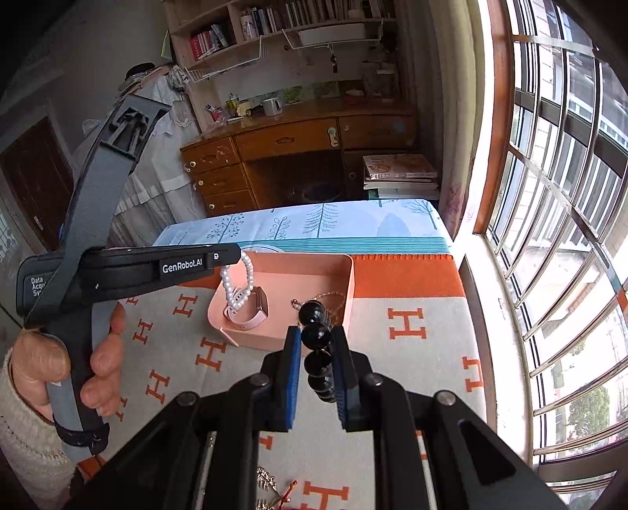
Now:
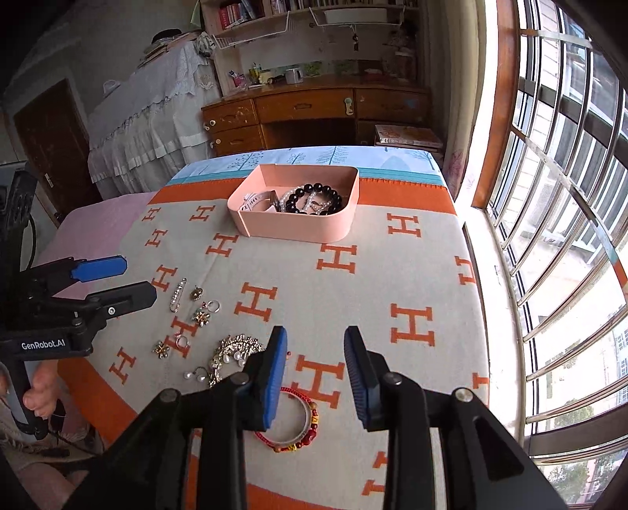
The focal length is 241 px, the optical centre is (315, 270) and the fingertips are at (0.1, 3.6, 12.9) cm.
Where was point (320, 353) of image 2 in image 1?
[325, 479]
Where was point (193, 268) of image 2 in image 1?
[186, 379]
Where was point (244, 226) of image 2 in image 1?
[230, 339]
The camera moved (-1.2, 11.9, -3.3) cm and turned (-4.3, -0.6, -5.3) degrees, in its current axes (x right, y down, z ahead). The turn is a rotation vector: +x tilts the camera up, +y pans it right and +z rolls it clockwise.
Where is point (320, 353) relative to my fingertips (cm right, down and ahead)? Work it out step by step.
Match in image 1: (325, 479)
Lens distortion: too large to triangulate
Estimated depth ~ 22.4 cm
Right of the camera ~ 0.5 cm
Down from the camera ~ 8.1 cm
From the fingertips = (right, down, depth) - fingertips = (0.5, 8.1, 22.4) - (0.1, 3.6, 12.9) = (0.4, 4.5, 9.5) cm
Between the fingers? no
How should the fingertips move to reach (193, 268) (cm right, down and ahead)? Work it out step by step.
Match in image 1: (186, 379)
Lens distortion: too large to triangulate
Estimated depth ~ 32.0 cm
Right of the camera ~ -17.7 cm
Down from the camera ~ -0.3 cm
From the fingertips = (right, down, depth) - fingertips = (-17.7, -0.3, 32.0) - (0.1, 3.6, 12.9) = (-17.8, -3.9, 19.1) cm
Between the fingers? no
